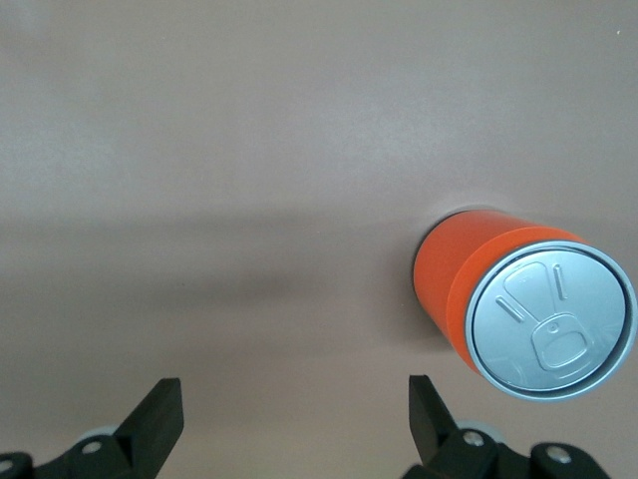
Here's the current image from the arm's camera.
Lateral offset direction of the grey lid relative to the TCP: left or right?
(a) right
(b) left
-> (a)
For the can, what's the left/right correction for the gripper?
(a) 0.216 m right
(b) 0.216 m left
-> (a)
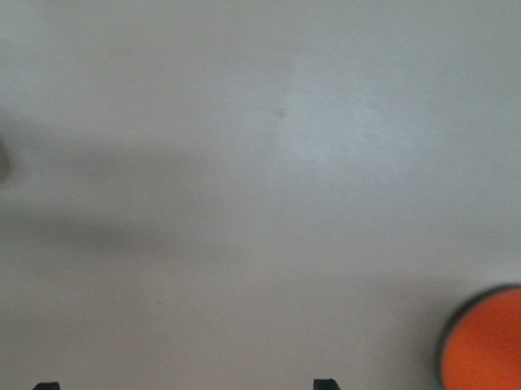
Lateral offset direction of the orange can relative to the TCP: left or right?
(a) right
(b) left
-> (a)
